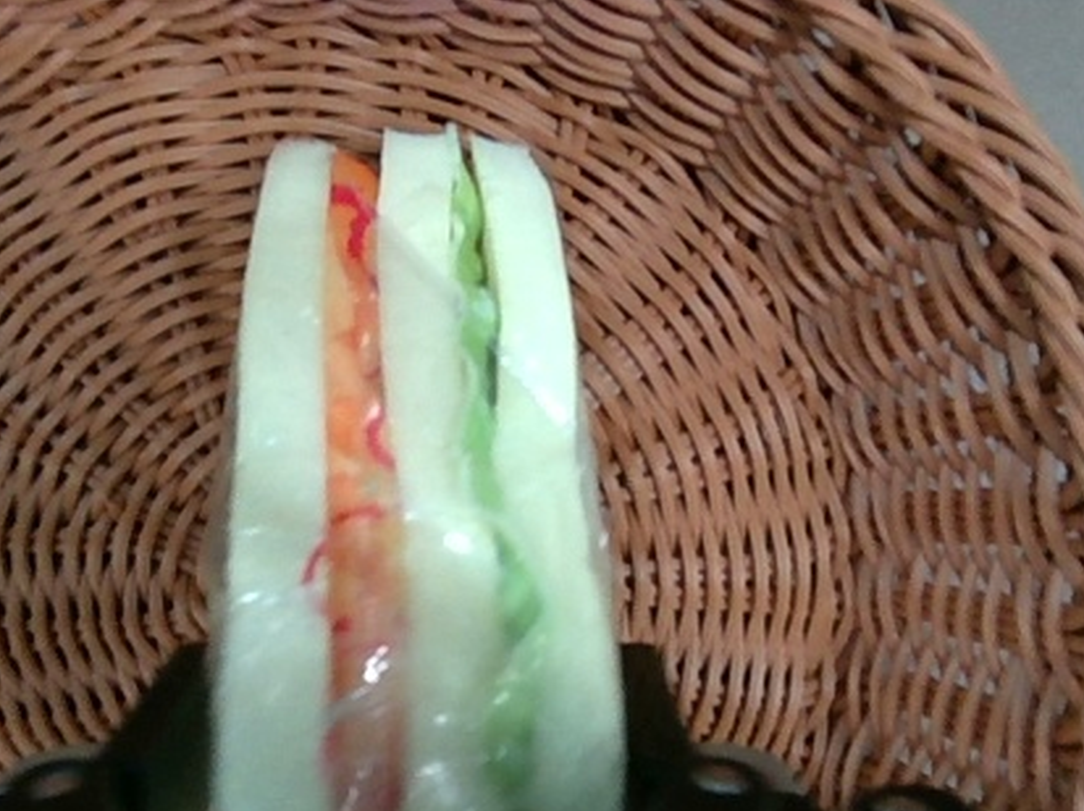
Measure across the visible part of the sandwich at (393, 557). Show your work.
Real size ≈ 5.1 cm
Opposite edges: (219, 557), (604, 557)
Apparent size = 604 - 219 = 385 px
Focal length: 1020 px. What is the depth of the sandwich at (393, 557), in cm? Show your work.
Distance from the camera = focal length × real size / apparent size = 1020 × 5.1 / 385 = 13.5 cm
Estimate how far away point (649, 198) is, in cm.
19.5
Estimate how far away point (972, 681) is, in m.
0.183
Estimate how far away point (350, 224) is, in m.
0.156
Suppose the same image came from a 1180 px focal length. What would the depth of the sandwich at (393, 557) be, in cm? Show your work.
Distance from the camera = focal length × real size / apparent size = 1180 × 5.1 / 385 = 15.6 cm
